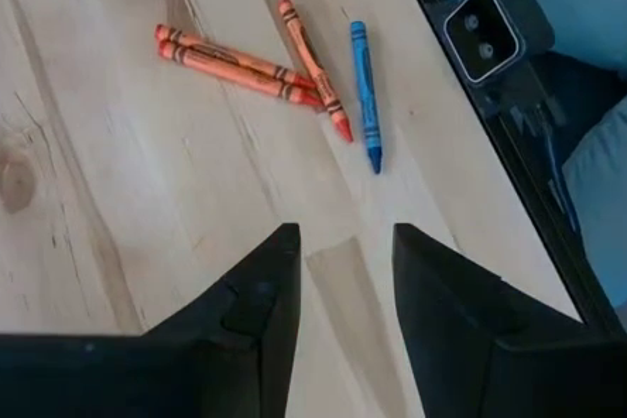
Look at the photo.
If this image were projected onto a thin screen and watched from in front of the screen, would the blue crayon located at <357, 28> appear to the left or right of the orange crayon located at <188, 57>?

right

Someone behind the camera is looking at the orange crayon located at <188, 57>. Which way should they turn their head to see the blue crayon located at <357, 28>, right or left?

right

